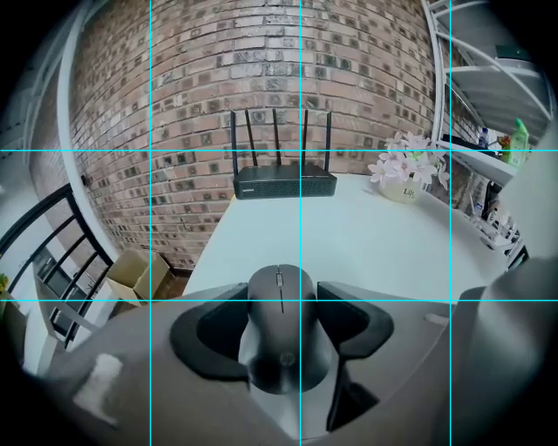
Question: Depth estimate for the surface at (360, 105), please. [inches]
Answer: 14.6 in.

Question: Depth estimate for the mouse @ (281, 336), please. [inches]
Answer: 3.3 in.

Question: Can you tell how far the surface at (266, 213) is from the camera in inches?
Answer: 9.6 in.

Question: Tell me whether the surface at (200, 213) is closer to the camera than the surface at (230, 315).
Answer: Nope.

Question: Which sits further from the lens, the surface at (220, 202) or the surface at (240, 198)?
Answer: The surface at (220, 202).

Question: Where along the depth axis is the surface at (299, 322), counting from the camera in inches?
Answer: 3.6 in.

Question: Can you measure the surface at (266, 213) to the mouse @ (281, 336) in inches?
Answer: 7.5 in.

